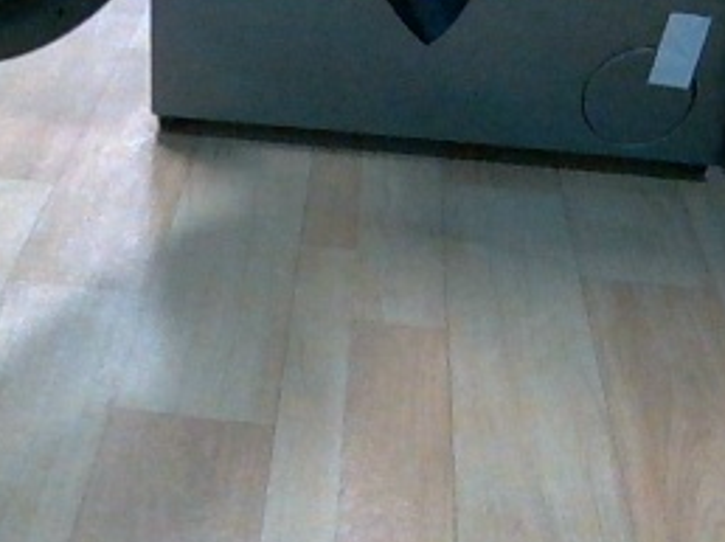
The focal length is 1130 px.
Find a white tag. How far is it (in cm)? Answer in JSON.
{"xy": [684, 43], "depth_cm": 110.6}
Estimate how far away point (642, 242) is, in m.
1.11
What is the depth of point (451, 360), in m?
0.94
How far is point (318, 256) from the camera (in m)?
1.04
